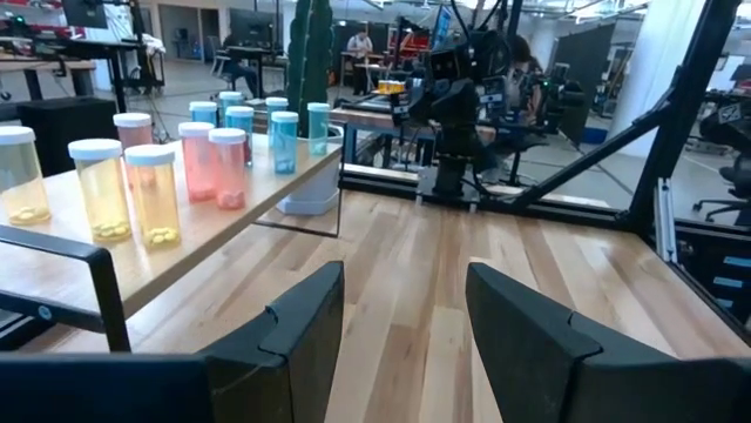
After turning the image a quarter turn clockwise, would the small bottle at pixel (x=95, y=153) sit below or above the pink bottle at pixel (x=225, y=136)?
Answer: above
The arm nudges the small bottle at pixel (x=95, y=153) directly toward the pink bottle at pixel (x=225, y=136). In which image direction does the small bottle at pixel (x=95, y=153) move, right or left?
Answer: right
